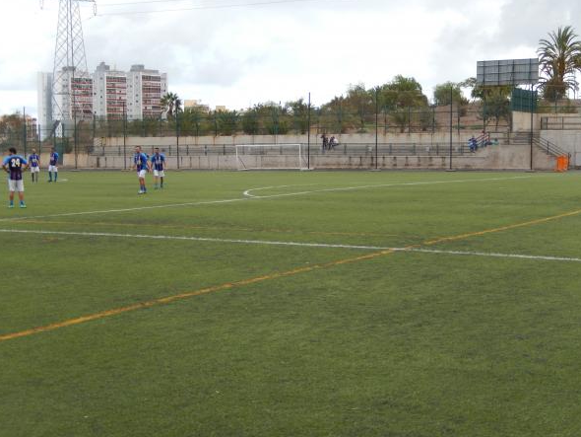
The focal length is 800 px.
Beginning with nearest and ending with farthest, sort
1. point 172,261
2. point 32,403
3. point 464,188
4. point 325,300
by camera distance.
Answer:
point 32,403, point 325,300, point 172,261, point 464,188

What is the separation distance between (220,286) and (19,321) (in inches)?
95.3

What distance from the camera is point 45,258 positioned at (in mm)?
11540

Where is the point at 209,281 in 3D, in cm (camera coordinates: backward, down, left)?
(-943, 74, 96)

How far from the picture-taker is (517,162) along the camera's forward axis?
55.1m

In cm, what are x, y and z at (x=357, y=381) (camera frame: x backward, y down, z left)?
(-544, 111, -46)

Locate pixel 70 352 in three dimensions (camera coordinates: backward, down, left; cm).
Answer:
(-627, 105, 173)

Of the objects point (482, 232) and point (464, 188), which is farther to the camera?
point (464, 188)

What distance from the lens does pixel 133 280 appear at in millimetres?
9572

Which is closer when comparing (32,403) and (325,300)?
(32,403)

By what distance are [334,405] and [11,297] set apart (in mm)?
4848

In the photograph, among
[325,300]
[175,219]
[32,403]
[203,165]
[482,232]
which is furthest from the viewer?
[203,165]

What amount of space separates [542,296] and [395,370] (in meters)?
3.19

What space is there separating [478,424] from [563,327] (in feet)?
8.67

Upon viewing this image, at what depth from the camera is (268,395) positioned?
5186 millimetres

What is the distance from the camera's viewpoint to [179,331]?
692cm

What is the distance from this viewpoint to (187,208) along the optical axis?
66.9ft

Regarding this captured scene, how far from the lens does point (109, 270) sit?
34.1ft

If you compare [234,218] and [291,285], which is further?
[234,218]

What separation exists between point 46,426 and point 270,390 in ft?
4.69

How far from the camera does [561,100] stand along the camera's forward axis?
231 ft

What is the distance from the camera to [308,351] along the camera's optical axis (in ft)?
20.4

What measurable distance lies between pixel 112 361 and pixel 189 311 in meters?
1.79
